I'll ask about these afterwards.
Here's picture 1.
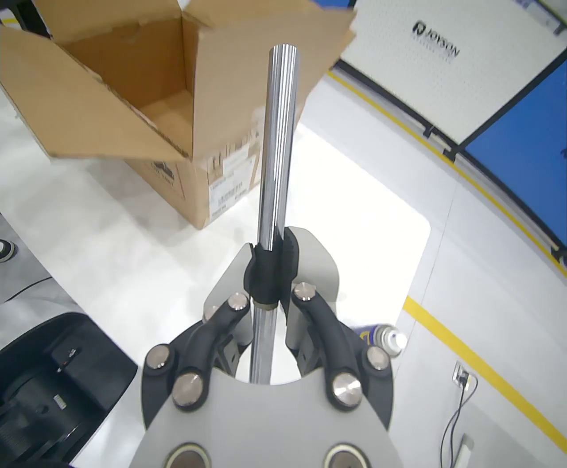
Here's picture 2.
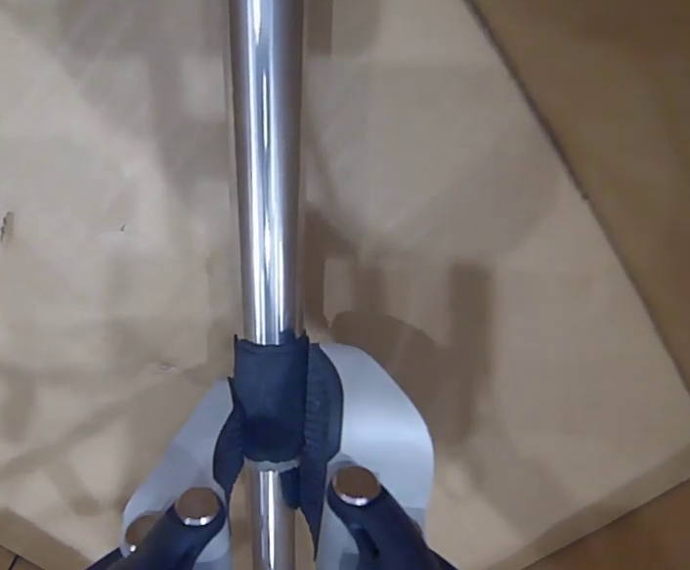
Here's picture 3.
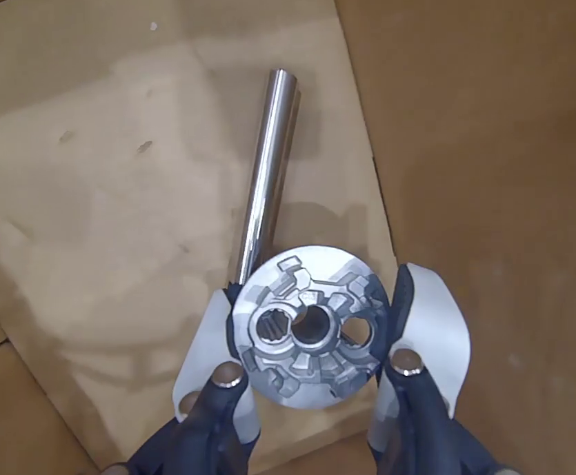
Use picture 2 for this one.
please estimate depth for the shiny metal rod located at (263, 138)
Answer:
9.5 cm
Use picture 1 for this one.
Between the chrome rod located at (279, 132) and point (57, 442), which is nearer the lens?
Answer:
The chrome rod located at (279, 132)
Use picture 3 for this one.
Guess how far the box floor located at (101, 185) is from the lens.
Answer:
17.1 cm
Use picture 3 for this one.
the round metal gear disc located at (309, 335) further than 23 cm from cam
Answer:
No
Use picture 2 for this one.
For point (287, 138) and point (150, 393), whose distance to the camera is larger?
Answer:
Point (150, 393)
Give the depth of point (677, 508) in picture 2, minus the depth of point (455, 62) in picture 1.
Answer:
-128.6 cm
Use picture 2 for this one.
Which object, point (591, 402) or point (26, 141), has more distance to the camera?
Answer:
Point (591, 402)
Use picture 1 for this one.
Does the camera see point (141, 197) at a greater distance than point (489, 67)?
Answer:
No
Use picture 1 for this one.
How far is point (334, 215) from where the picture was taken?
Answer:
44.5 cm
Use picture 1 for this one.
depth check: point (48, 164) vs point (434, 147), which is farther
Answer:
Point (434, 147)
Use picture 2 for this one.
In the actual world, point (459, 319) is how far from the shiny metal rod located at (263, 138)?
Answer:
7.4 cm
